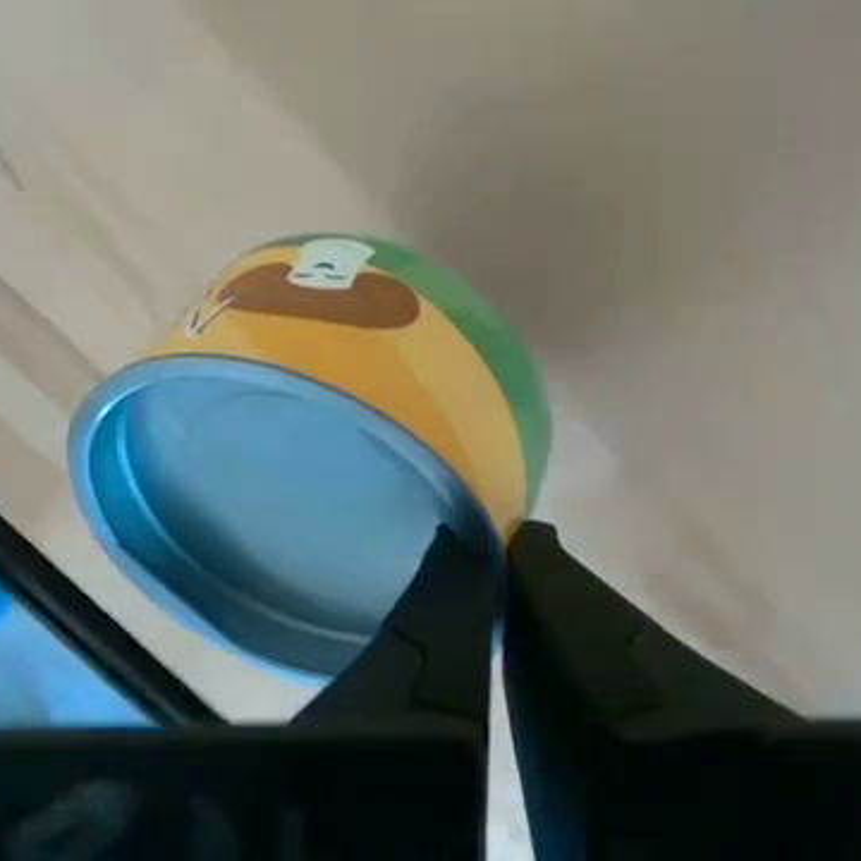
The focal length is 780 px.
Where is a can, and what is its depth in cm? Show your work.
Position in the image: (211, 474)
Endpoints: (160, 604), (485, 304)
Size in pixels = √((485 - 160)² + (604 - 304)²) = 442 px
Physical size ≈ 6.8 cm
Distance from the camera = focal length · physical size / size in pixels = 780 · 6.8 / 442 = 12.0 cm
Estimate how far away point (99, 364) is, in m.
0.208
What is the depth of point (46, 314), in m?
0.205
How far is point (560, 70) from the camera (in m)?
0.128
